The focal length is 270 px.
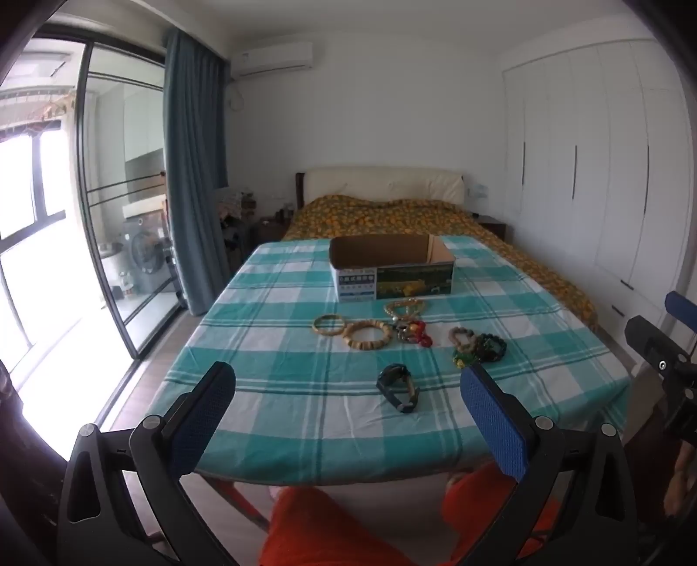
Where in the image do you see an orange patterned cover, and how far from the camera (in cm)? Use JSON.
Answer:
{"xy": [392, 218], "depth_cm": 233.4}

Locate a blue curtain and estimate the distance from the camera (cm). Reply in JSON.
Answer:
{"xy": [192, 174], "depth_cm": 162.1}

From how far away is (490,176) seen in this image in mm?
2614

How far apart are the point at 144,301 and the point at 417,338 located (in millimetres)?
1966

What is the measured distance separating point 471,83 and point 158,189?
3470mm

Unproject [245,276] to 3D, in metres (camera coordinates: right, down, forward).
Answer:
(-0.292, -0.034, 0.747)

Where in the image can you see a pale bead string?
(404,308)

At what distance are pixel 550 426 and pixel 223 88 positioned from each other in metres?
3.226

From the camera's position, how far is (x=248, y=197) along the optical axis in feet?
8.338

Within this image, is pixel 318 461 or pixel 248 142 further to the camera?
pixel 248 142

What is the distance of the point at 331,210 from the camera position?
2.348 meters

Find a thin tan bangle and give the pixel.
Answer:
(328, 325)

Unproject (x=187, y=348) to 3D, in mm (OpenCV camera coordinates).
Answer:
(-307, 117, 449)

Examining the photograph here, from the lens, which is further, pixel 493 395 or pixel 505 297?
pixel 505 297

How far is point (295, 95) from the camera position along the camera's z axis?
2.207m

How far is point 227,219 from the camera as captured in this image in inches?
90.38

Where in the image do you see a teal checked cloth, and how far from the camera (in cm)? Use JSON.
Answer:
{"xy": [283, 357], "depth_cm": 44.2}

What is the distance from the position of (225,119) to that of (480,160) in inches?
112.32

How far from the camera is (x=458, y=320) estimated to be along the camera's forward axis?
0.521 m

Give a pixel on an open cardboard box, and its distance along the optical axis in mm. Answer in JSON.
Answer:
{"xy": [392, 272], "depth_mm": 578}

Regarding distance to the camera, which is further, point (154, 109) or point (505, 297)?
point (154, 109)

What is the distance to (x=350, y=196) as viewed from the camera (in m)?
2.520

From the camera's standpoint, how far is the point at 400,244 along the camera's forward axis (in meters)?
0.756
